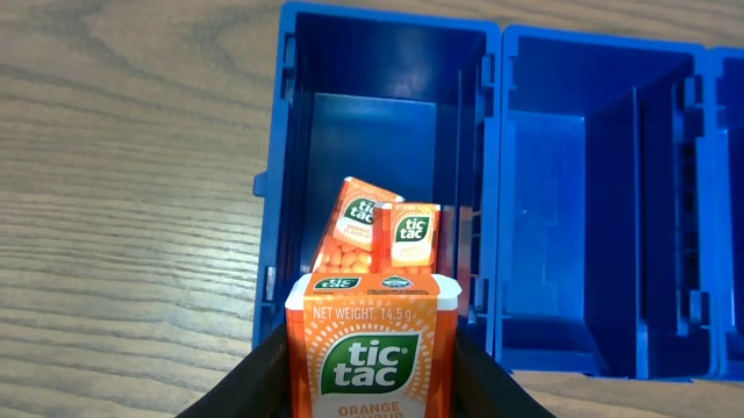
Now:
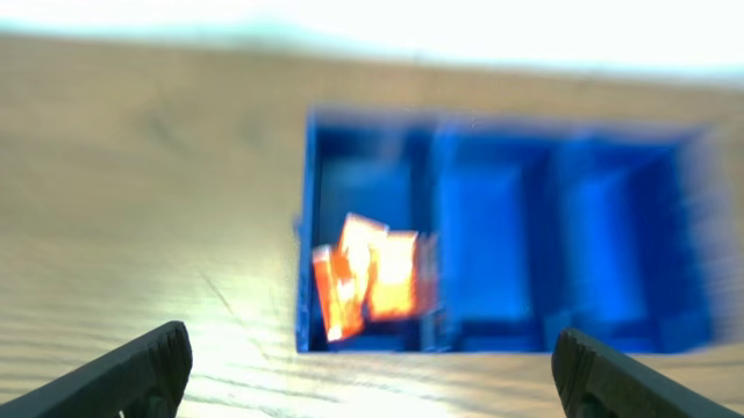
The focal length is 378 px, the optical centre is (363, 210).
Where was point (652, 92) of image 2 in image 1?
out of view
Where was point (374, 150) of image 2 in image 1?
[389, 78]
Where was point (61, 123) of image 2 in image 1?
out of view
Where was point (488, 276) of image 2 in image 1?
[537, 266]
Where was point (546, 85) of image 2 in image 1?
out of view
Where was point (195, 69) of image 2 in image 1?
out of view
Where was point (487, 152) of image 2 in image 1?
[559, 89]
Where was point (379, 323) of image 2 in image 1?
hidden
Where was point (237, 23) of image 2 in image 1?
out of view
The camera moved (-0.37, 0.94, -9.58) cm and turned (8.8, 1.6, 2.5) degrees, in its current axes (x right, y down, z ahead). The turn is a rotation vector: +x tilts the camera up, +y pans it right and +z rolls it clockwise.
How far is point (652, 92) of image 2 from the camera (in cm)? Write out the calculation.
Match in image 1: out of view, so can't triangulate
Estimated depth ≈ 41.1 cm
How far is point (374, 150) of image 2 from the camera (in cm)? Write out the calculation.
Match in image 1: (389, 78)
Lens distortion: small
Corrected for the turn = (389, 78) rotated by (-8.8, -1.6, -2.5) degrees = (373, 140)
Disparity in y = 140 − 150 = -10 px
Pixels from centre = 140 − 210 = -70 px
Depth = (focal length × move down − pixels from centre × move ahead) / disparity = (378 × 0.94 − (-70) × (-9.58)) / (-10) = (355.32 − 670.6) / (-10) = -315.28 / (-10) = 31.5 cm
